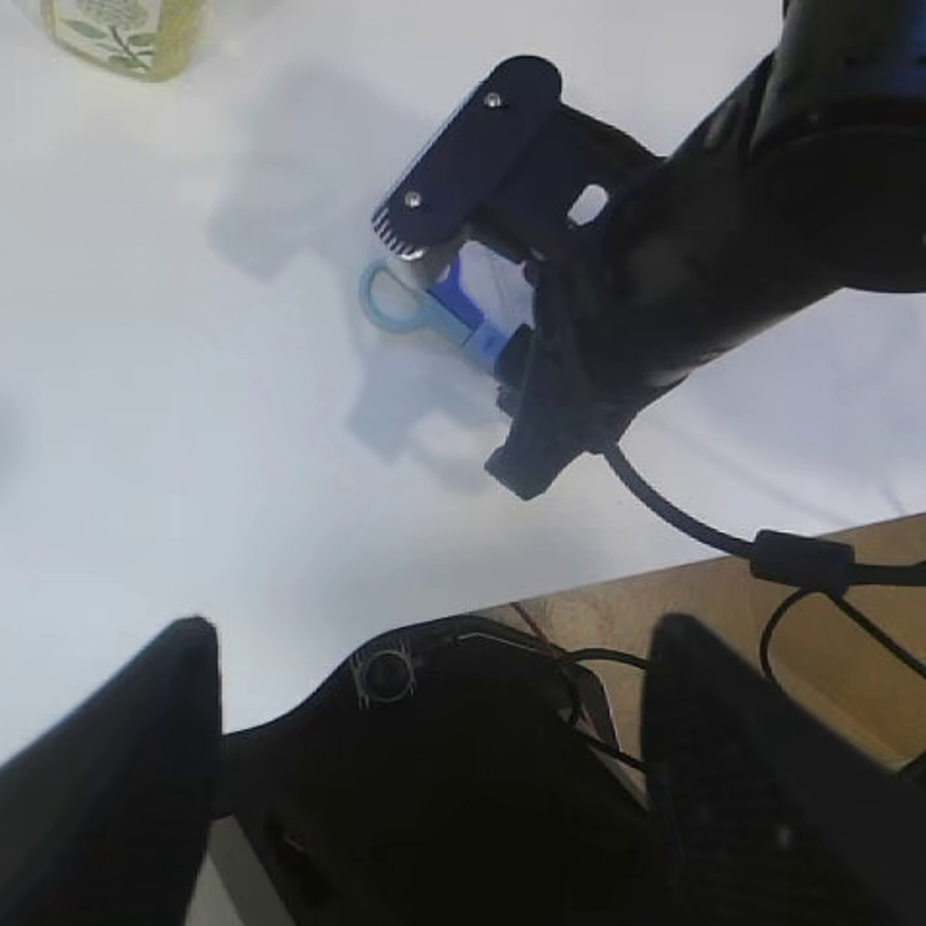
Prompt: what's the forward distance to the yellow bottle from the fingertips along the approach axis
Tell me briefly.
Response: Still 29.4 centimetres.

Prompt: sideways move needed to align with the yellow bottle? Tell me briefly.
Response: Just about 11.0 centimetres to the left.

